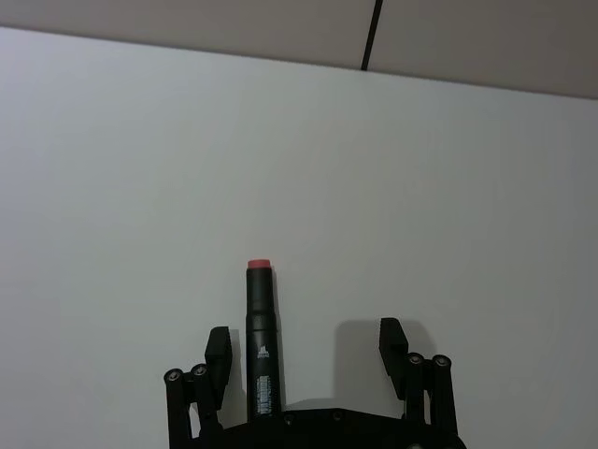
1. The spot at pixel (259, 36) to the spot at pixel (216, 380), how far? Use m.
approximately 0.232 metres
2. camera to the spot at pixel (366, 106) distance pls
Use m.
approximately 0.271 metres
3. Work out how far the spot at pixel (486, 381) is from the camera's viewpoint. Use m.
approximately 0.207 metres
